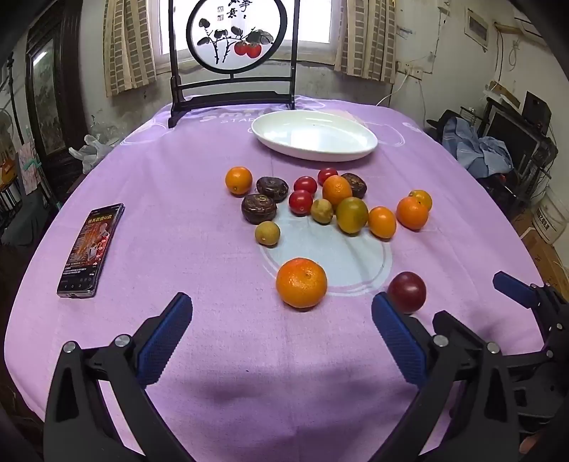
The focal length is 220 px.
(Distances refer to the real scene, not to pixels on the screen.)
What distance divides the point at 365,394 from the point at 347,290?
3.95 inches

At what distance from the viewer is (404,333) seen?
0.236ft

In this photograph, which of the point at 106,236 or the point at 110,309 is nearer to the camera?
the point at 110,309

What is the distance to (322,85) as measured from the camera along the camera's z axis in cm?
101.6

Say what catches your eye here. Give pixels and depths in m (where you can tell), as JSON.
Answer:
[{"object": "screen", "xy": [237, 36]}, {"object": "table", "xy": [199, 213], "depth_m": 0.264}]

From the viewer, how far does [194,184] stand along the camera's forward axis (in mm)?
305

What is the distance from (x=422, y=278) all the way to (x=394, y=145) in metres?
0.361

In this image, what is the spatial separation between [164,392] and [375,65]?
4.259ft

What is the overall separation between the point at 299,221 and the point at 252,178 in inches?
3.64

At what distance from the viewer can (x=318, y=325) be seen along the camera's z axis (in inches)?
6.89

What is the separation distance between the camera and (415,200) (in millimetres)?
246

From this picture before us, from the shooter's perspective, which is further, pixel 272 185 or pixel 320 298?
pixel 272 185

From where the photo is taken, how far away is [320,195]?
0.294 meters

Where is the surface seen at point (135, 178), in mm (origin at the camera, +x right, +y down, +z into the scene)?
(-259, -99, 319)

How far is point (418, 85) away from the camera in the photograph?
93.1 cm

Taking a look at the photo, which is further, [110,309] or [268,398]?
[110,309]

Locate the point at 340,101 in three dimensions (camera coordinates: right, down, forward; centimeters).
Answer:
(20.4, -45.9, 63.7)

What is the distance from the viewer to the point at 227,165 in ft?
1.129
